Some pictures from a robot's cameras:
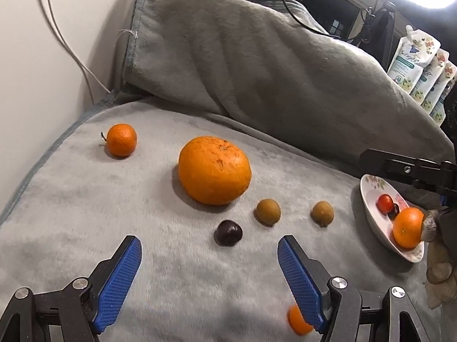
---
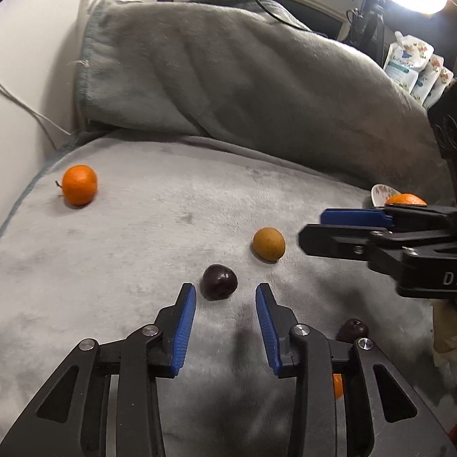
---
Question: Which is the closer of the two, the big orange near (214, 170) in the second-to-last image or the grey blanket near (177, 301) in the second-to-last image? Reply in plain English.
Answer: The grey blanket is nearer.

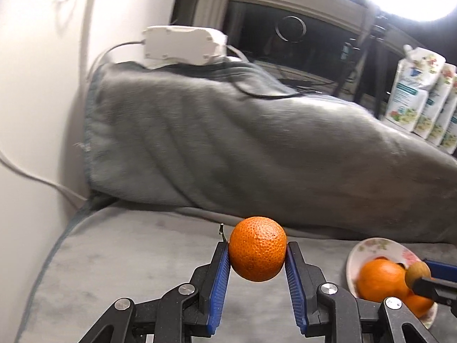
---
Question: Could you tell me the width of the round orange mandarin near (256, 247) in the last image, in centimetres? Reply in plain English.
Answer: I'd put it at 3.1 cm.

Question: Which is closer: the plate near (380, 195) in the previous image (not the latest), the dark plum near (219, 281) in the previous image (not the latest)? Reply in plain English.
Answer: Closer: the dark plum

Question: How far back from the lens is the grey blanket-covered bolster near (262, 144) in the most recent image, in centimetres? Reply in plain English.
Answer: Looks like 25.0 cm.

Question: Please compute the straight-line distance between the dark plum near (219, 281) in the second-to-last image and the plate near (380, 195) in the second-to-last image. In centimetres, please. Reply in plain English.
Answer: Best guess: 28.8 cm.

